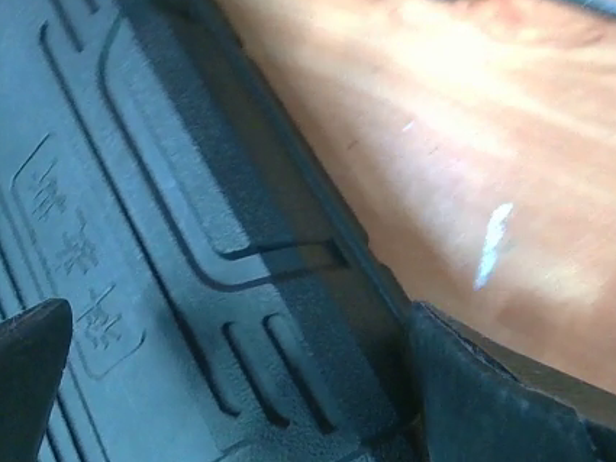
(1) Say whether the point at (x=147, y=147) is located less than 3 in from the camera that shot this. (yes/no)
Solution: No.
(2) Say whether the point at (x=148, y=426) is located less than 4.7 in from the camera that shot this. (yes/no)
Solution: No.
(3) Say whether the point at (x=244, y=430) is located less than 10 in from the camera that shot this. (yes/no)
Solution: Yes.
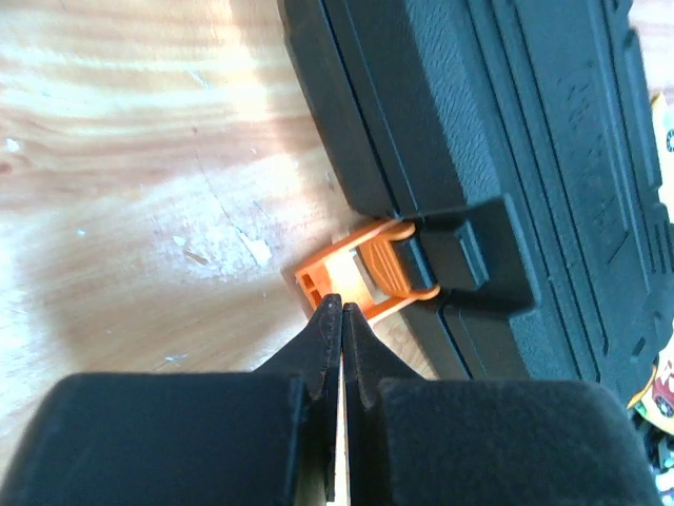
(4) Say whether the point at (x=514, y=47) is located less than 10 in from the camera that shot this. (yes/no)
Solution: Yes.
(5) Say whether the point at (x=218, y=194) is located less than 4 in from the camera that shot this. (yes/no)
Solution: No.
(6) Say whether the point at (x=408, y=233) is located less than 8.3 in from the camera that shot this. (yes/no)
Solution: Yes.
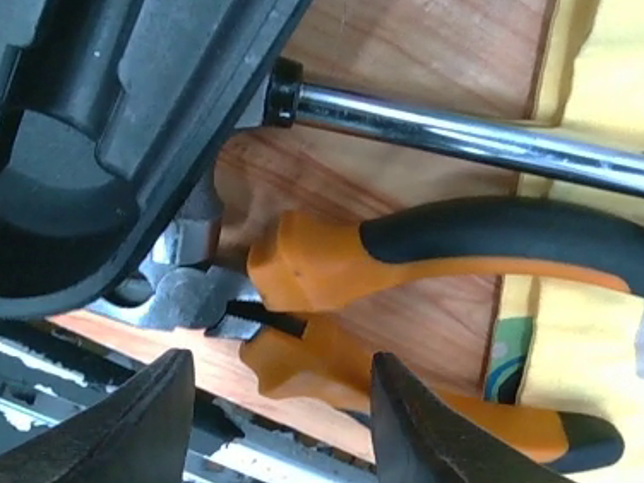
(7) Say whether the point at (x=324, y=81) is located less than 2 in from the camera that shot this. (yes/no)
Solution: No.
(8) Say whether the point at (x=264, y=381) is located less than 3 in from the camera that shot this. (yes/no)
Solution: No.
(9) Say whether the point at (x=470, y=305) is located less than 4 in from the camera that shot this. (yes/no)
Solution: No.
